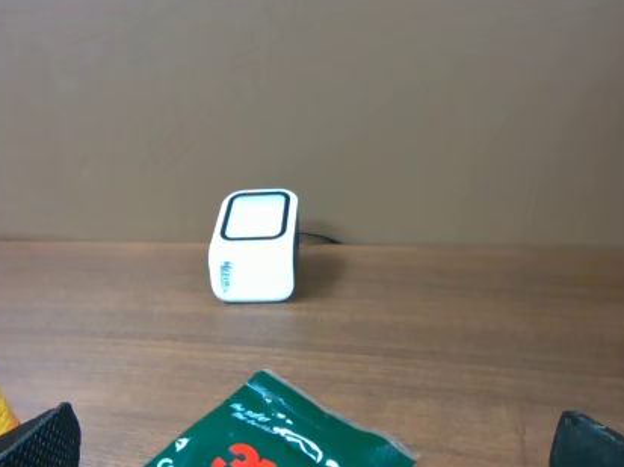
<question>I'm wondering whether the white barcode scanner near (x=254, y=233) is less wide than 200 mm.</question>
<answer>yes</answer>
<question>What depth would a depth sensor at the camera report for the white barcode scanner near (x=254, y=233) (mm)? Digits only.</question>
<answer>524</answer>
